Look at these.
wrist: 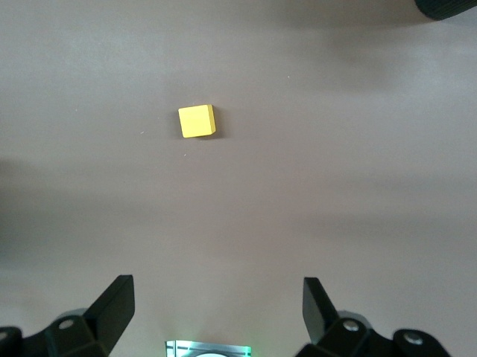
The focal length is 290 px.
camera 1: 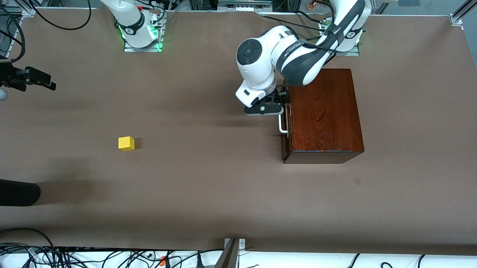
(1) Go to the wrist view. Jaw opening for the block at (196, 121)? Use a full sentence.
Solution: From the image, the width of the block at (196, 121) is estimated at 5.8 centimetres.
